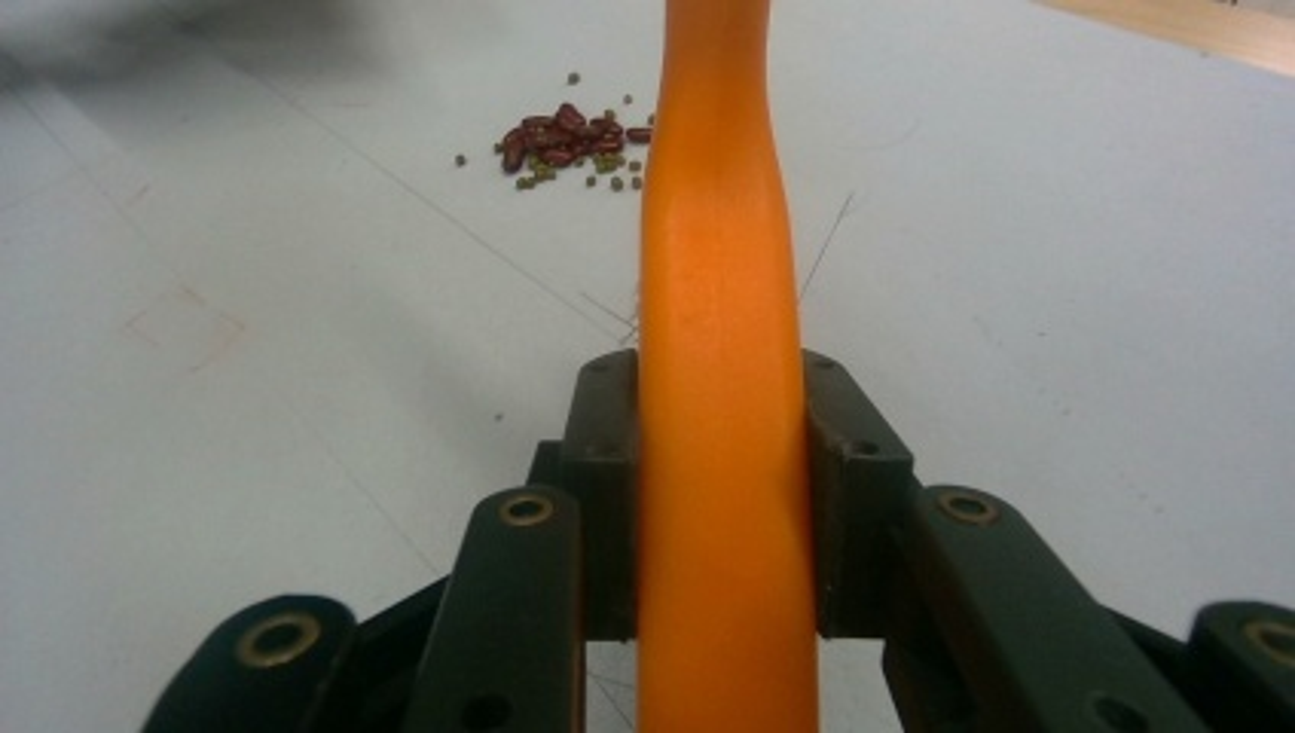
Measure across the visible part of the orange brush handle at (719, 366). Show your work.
True span ≈ 2.1 cm
Edges: (642, 366), (798, 366)
Apparent span = 798 − 642 = 156 px
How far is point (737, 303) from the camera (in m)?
0.091
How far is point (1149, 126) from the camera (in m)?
0.280
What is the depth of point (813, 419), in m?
0.084
